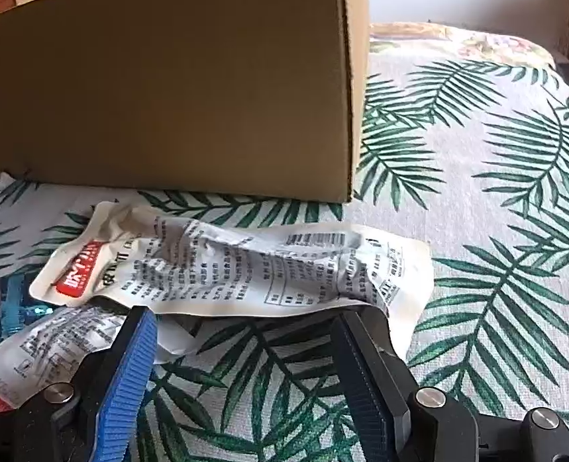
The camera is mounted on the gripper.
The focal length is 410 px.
How far back from the lens is pixel (289, 324)? Report lengths in inches.
6.1
what is distance of pixel (566, 165) to the camera
Report lengths in inches.
8.0
whether pixel (85, 222) is farther from the viewer than pixel (532, 314)
(Y/N)
Y
Of pixel (48, 329) and pixel (84, 201), which one is farther from the camera?
pixel (84, 201)
